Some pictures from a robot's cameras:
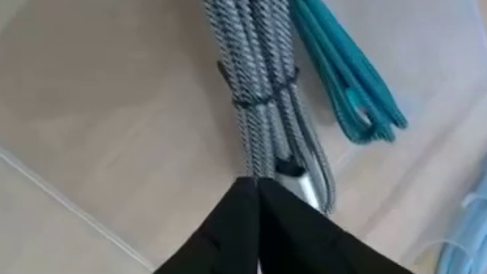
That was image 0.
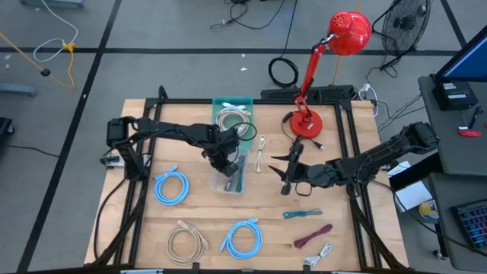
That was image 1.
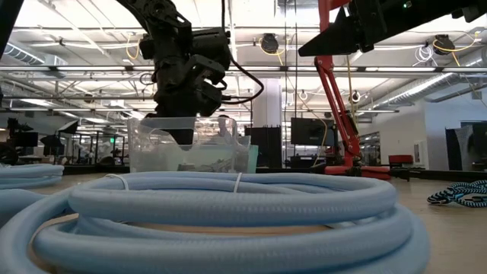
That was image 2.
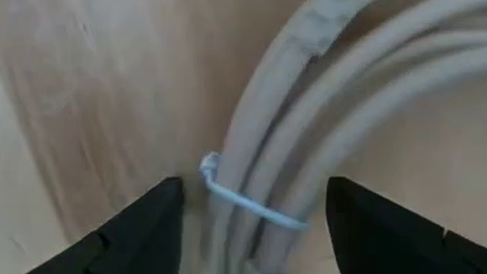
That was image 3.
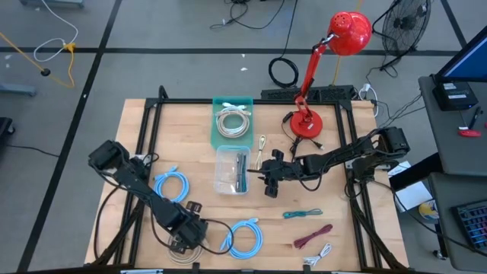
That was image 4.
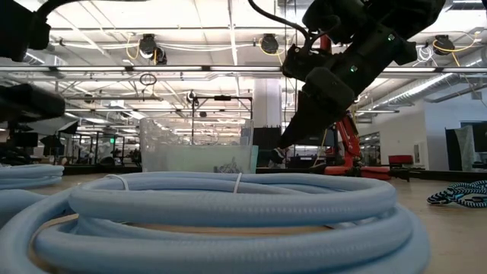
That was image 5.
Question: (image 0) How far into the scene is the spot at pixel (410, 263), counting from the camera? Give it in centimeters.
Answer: 26.2

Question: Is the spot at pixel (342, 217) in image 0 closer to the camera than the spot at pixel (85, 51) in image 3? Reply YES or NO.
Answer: NO

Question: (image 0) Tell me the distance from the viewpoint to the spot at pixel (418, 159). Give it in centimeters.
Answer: 22.7

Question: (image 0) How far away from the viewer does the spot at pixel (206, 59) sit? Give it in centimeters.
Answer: 14.5

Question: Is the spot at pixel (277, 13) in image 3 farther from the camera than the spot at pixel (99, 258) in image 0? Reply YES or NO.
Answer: NO

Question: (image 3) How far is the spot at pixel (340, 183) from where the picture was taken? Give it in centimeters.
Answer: 10.3

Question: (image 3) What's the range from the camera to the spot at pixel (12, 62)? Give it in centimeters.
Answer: 9.5

